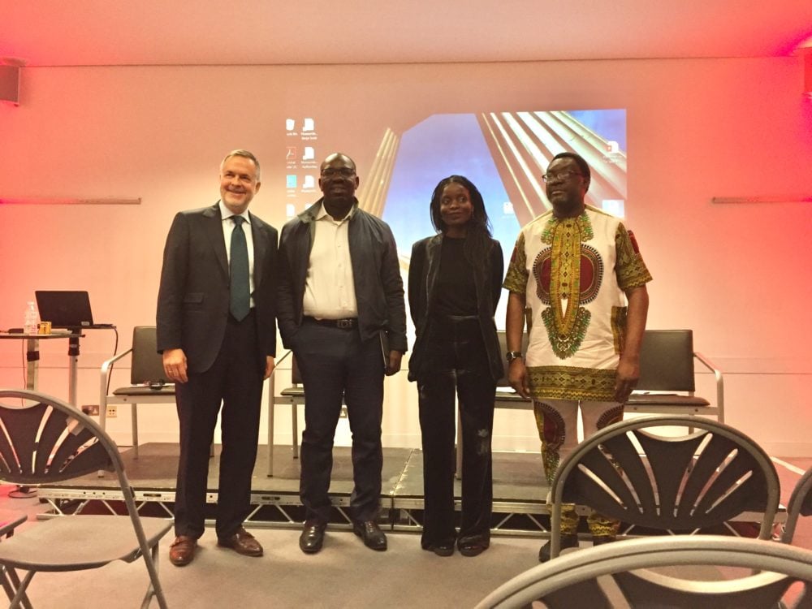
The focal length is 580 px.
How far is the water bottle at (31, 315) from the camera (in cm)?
380.7
